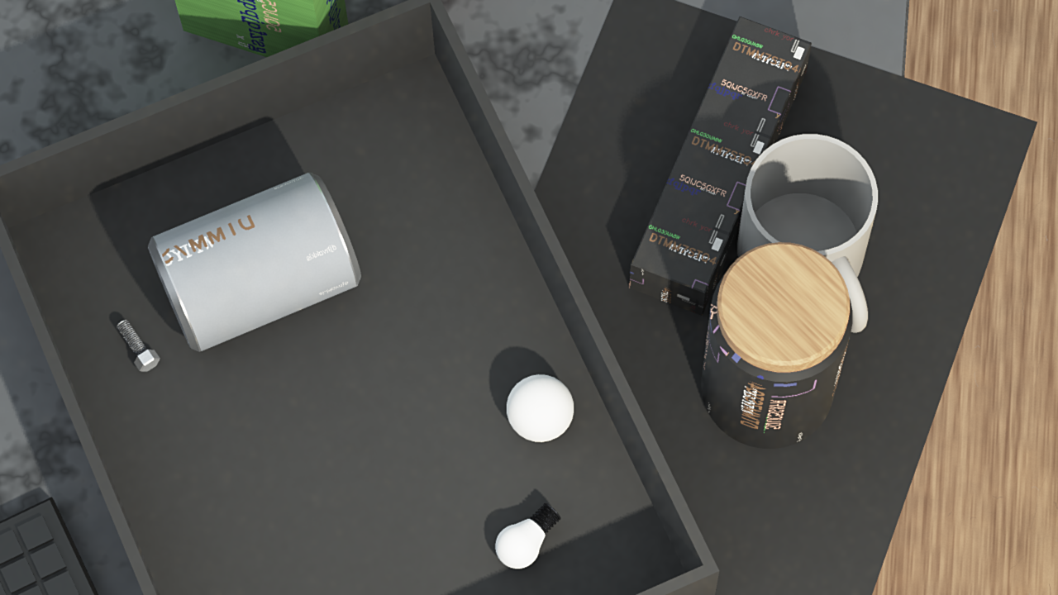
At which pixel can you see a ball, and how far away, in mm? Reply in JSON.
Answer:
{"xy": [540, 408], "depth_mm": 1702}

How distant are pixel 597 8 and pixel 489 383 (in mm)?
261

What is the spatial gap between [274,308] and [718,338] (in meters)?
0.274

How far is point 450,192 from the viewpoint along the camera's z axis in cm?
179.4

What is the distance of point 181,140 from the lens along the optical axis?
1.783m

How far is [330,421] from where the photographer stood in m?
1.742

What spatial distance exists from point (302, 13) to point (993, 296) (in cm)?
90.6

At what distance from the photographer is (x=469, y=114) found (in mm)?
1790

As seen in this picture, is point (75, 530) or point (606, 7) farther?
point (606, 7)

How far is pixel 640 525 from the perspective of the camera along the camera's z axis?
5.631 feet

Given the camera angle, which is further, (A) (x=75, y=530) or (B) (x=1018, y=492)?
(B) (x=1018, y=492)

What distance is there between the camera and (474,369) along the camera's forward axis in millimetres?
1752

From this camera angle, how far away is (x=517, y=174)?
67.68 inches

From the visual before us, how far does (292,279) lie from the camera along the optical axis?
1.710 m

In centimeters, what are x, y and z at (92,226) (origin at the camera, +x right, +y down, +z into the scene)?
(-26.8, -4.4, 178.9)

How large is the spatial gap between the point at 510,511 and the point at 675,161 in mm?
248

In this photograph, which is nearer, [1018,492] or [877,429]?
[877,429]

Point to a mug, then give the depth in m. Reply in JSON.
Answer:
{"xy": [813, 206], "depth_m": 1.787}

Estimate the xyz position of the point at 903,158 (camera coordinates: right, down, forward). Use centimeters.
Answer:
(23.2, -8.6, 180.2)
